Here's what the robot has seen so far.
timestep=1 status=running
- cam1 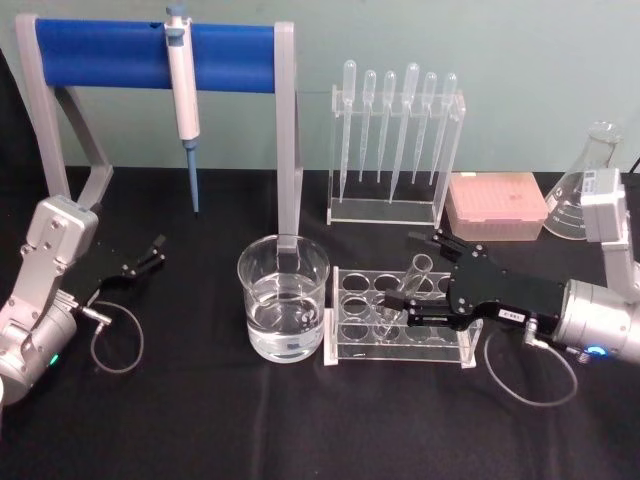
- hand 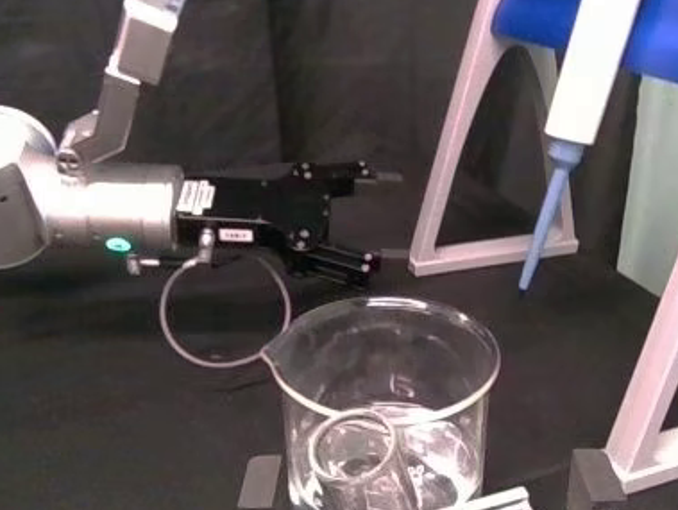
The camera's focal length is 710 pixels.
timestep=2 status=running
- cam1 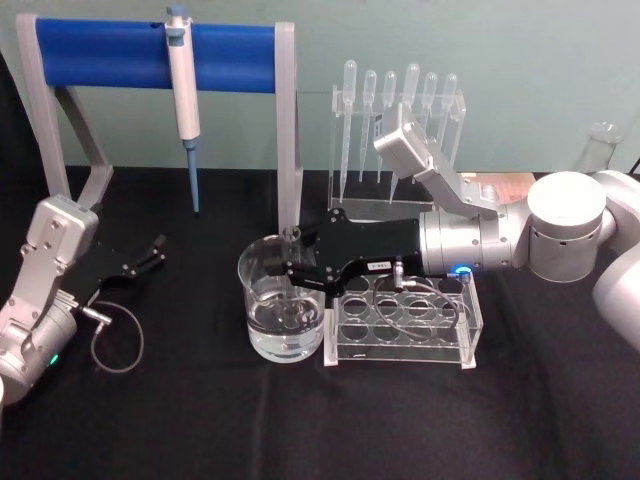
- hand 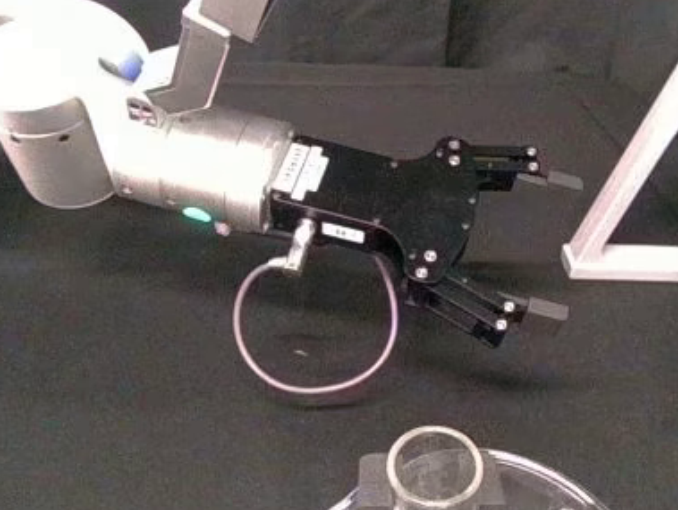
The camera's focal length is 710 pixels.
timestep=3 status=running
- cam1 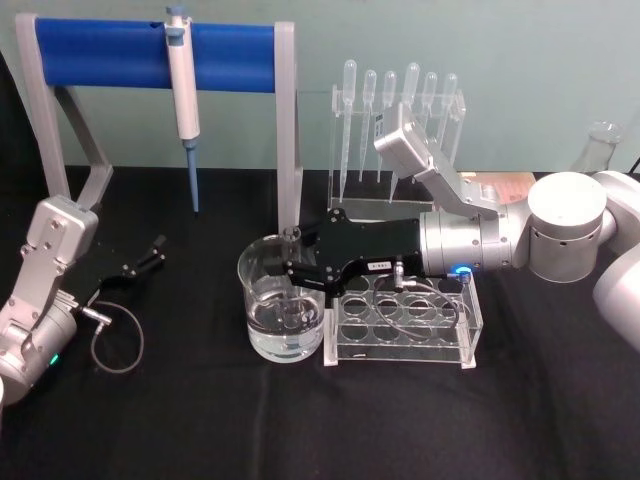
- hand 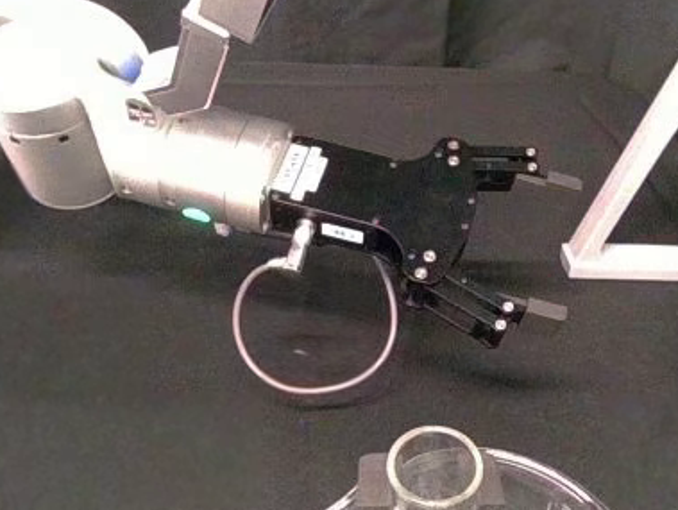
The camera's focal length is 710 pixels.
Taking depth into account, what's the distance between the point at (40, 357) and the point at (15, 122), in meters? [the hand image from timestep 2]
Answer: 0.143
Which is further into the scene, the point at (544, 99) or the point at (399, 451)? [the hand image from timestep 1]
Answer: point at (544, 99)
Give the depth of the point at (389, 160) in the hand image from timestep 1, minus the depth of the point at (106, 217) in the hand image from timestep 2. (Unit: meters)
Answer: 0.412
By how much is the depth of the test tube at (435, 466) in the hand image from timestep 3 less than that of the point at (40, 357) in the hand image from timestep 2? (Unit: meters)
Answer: 0.255
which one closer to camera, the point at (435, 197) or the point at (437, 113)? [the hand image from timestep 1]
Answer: point at (435, 197)
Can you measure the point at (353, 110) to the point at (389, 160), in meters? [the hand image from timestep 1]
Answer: 0.083
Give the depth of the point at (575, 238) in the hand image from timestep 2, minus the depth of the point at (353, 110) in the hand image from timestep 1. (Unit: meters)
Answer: -0.450
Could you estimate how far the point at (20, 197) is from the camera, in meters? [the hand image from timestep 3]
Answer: 0.528
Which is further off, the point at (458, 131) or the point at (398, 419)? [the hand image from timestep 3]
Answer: point at (458, 131)
